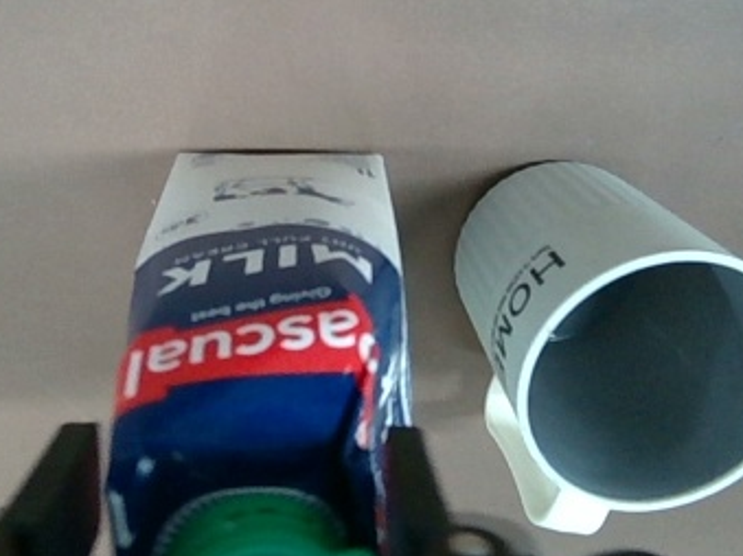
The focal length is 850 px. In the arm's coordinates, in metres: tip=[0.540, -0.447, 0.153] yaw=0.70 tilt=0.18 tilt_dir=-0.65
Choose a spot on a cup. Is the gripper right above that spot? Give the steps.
Cup: at (647, 355)
Spot straight below the gripper: (238, 500)
Offset right in the picture ≈ 0.140 m
Offset up in the picture ≈ -0.037 m (measured parallel to the ground, though from here the point appears above the landing spot)
Picture right, in the arm's axes = (cos(yaw), sin(yaw)) = (cos(0.70), sin(0.70)) = (0.765, 0.644)
Picture up, in the arm's axes = (-sin(yaw), cos(yaw)) = (-0.644, 0.765)
Move = offset right × picture right + offset up × picture up = 0.140 × (0.765, 0.644) + (-0.037) × (-0.644, 0.765) = (0.131, 0.062) m
New position = tip + move = (0.540, -0.447) + (0.131, 0.062) = (0.671, -0.385) m
Distance to move = √(0.131² + 0.062²) = 0.145 m
Lined up (within 0.02 m)? 0.145 ≥ 0.02, so no
